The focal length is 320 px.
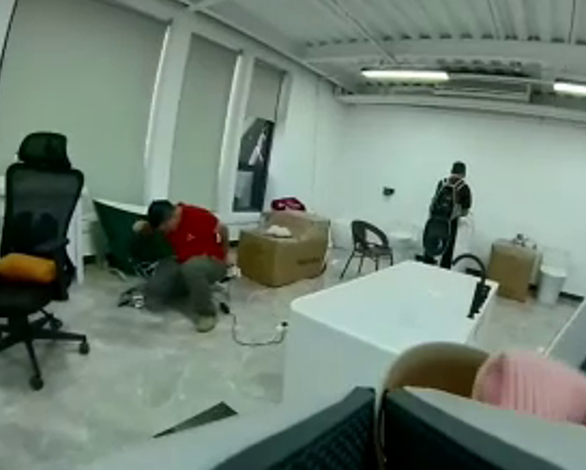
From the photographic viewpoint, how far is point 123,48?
9.762 ft

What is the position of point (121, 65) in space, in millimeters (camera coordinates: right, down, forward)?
(-1806, -1663, 3022)

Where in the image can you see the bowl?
(432, 374)

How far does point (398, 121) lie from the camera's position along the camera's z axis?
15.880 ft

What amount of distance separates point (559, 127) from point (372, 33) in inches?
113.76

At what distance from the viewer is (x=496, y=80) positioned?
3302mm

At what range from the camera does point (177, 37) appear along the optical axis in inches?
128.11

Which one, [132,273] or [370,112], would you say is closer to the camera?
[132,273]

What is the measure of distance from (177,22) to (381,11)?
2.200 meters

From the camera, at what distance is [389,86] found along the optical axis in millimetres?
4819

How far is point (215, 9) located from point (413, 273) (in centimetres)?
343.3

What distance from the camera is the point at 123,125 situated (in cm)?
322.8

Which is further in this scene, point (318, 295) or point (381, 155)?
point (381, 155)

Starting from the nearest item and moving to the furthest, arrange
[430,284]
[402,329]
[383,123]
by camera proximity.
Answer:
[402,329]
[430,284]
[383,123]

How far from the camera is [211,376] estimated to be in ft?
5.733

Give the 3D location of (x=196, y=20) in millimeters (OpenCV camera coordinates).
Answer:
(-1202, -2396, 3344)

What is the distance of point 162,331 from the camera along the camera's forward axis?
7.063 ft

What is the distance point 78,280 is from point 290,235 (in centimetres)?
196.6
